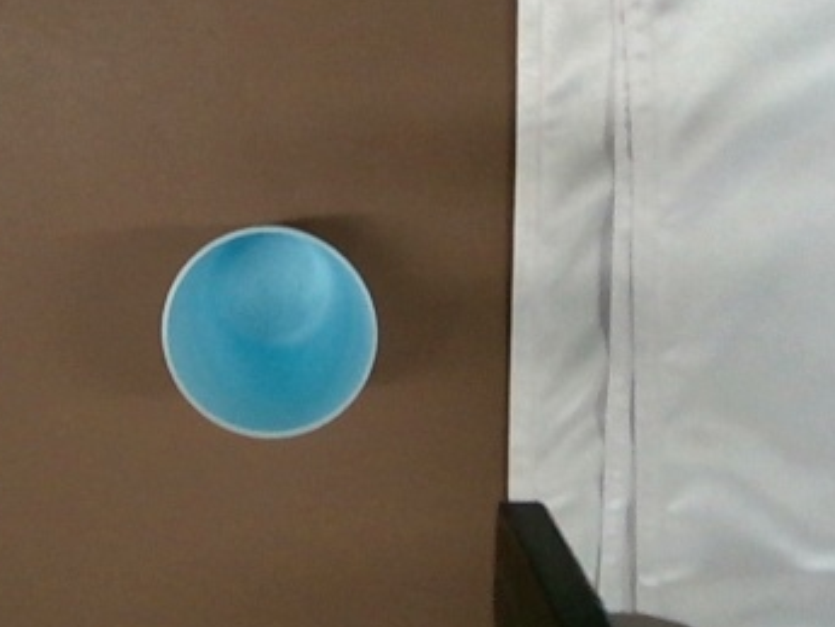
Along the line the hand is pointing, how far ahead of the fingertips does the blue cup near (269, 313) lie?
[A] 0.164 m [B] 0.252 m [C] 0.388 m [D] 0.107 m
B
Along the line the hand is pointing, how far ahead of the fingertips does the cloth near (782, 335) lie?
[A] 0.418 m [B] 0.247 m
B
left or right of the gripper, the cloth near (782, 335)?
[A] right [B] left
A
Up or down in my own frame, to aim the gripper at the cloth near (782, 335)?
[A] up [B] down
B
